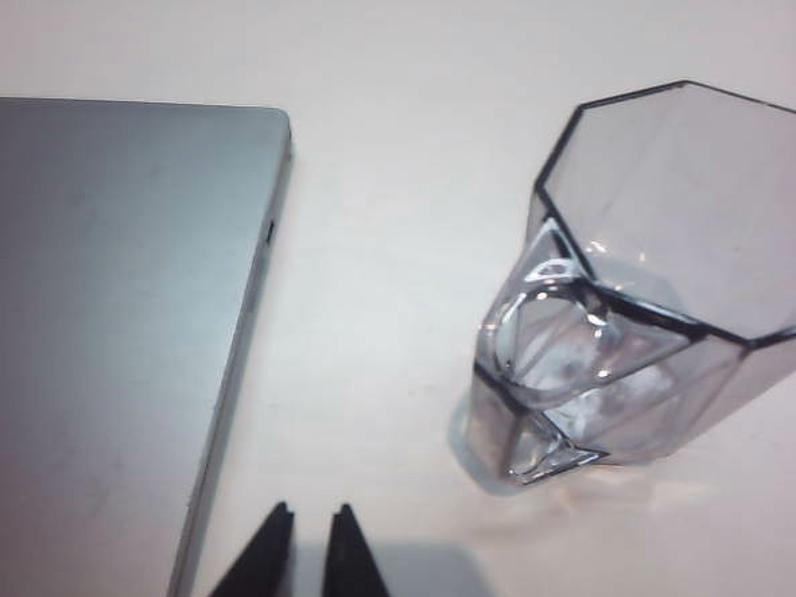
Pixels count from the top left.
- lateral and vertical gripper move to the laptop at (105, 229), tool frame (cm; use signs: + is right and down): [-10.4, 2.9]
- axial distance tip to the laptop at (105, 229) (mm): 163
